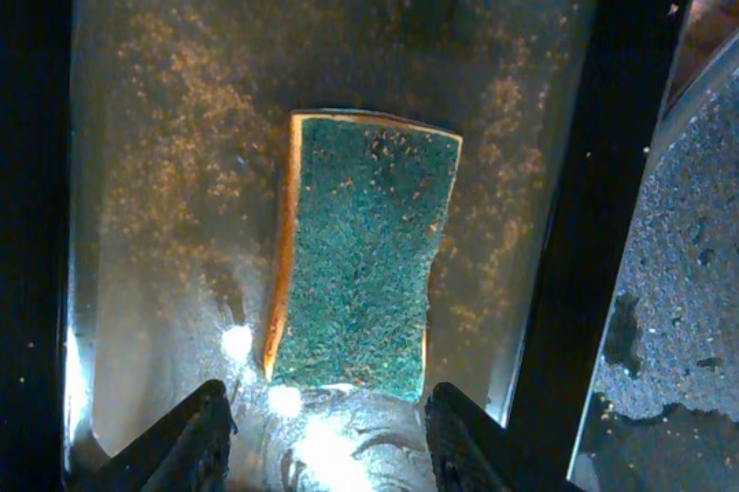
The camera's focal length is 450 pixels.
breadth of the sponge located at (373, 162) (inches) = 1.8
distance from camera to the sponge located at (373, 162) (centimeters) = 13.3
